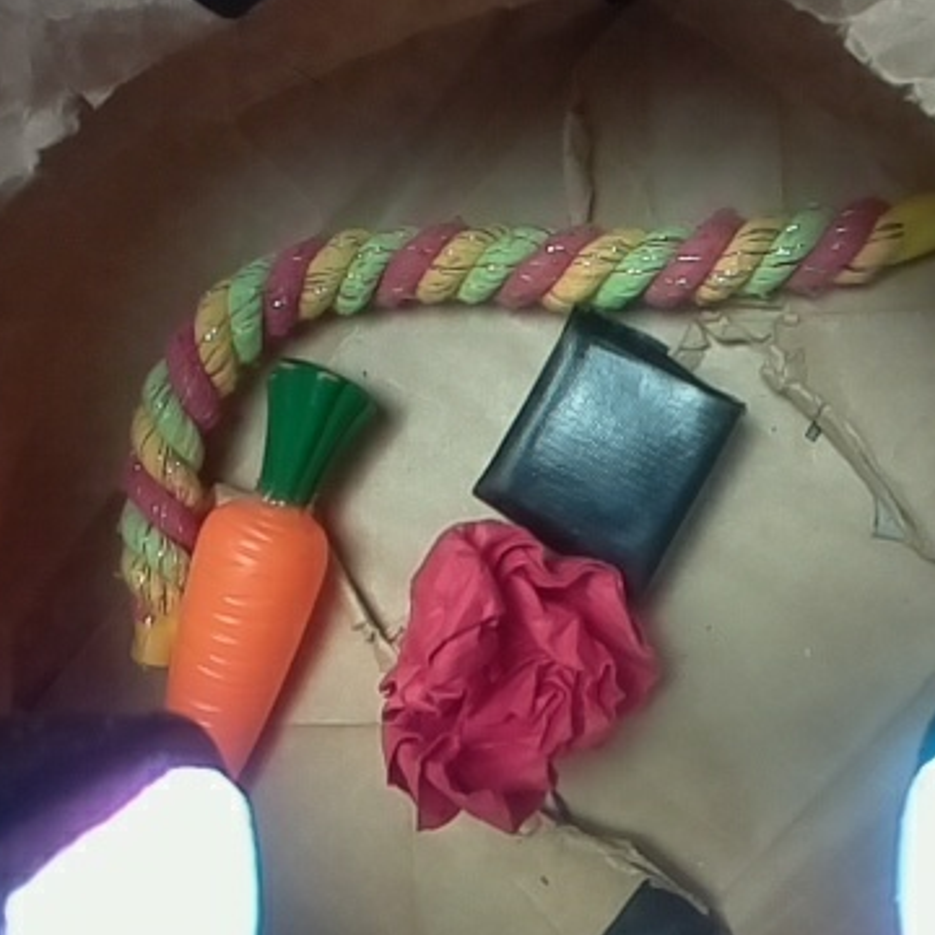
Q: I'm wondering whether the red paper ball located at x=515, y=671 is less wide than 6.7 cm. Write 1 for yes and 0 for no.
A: 1
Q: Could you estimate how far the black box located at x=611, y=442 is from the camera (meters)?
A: 0.178 m
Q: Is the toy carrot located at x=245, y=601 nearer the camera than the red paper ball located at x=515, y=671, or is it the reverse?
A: the red paper ball
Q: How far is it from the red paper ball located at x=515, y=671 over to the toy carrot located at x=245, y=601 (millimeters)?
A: 67 mm
